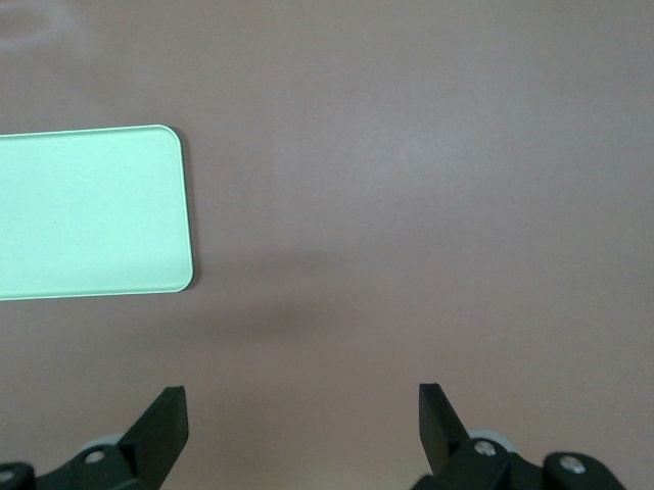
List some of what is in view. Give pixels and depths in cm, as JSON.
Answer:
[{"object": "tray", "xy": [93, 211], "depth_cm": 63.3}]

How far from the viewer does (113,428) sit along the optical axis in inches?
26.79

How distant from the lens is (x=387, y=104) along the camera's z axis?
0.60m

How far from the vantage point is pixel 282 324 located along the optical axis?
0.65m

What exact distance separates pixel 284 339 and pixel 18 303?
45.3cm

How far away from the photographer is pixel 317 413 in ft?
2.17

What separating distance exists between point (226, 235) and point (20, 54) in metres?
0.42

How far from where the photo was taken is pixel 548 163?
1.968ft

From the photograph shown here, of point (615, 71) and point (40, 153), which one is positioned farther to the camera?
point (40, 153)

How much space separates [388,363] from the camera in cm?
64.8

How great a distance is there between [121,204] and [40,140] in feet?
0.53

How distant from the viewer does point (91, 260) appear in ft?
2.11

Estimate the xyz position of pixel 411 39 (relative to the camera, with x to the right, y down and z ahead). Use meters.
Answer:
(0.122, -0.310, 0.586)

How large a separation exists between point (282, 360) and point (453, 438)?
569 millimetres

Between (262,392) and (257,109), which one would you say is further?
(262,392)

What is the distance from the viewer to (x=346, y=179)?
61.5 centimetres

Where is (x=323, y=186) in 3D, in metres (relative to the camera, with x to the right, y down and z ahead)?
(-0.010, -0.094, 0.617)

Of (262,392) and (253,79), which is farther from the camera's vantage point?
(262,392)
